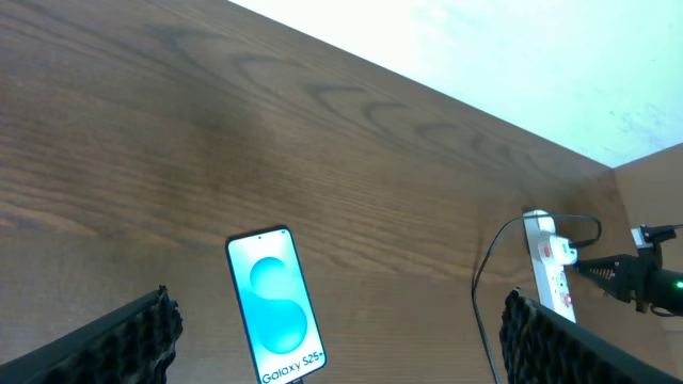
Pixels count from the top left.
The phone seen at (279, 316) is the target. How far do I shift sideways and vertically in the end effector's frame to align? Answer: left 69 mm, down 207 mm
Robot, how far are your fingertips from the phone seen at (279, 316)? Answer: approx 297 mm
